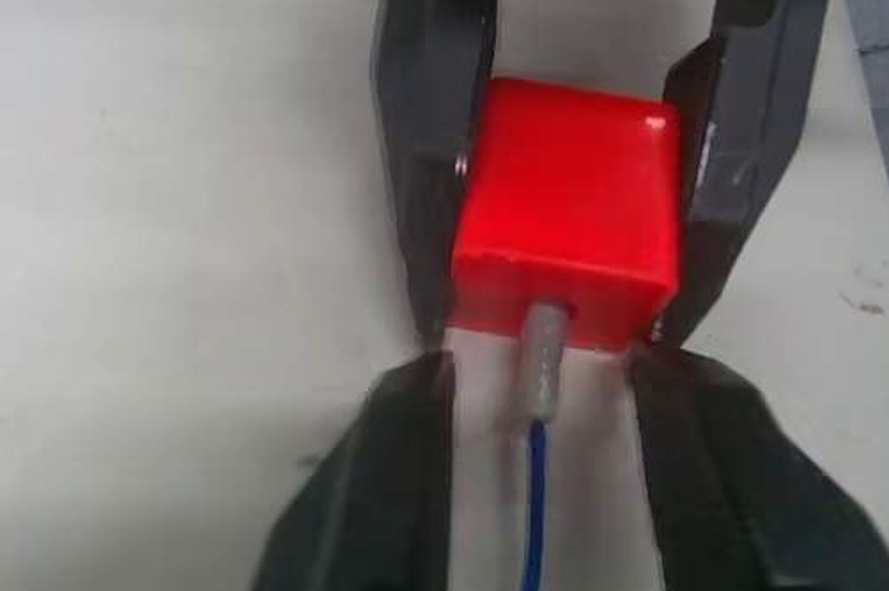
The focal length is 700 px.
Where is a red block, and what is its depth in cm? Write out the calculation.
Pixel: (571, 216)
Endpoints: (465, 199), (677, 234)
Size in the image = sqrt((677 - 465)**2 + (234 - 199)**2) = 215 px
Actual size ~ 2.8 cm
Distance = focal length * actual size / size in the image = 700 * 2.8 / 215 = 9.1 cm
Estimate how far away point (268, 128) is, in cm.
12.3
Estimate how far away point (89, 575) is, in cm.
9.4
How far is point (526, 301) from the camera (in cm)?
10.1
